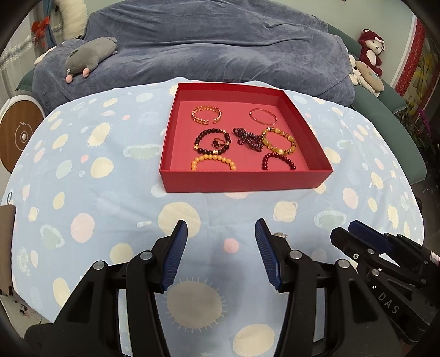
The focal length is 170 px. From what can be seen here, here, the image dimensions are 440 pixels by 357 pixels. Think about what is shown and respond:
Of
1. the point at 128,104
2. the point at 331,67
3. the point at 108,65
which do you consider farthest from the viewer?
the point at 331,67

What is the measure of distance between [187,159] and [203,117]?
4.59 inches

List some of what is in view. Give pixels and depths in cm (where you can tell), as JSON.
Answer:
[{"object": "garnet strand", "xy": [249, 139]}, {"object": "red box", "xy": [247, 181], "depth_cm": 21.1}, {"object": "thin rose bangle", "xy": [263, 117]}, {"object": "gold cuff", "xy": [207, 115], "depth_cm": 32.5}, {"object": "dark bead bracelet", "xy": [212, 142]}, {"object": "amber bracelet", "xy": [280, 140]}]

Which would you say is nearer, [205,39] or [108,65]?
[108,65]

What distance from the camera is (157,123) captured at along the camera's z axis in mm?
302

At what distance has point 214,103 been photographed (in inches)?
13.88

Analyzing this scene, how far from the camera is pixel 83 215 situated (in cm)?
18.3

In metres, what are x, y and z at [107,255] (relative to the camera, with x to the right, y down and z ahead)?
(-0.142, 0.098, 0.162)

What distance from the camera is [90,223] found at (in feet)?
0.59

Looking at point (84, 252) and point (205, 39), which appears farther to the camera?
point (205, 39)

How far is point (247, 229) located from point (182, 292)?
0.365ft

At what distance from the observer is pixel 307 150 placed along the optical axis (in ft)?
0.90

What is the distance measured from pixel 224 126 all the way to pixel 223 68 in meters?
0.61

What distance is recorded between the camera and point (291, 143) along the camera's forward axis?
0.995ft

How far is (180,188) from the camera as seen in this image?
0.21 meters

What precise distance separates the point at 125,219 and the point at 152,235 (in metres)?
0.05

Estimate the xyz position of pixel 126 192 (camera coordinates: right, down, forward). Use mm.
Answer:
(-133, 21, 214)

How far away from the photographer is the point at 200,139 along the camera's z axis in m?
0.28
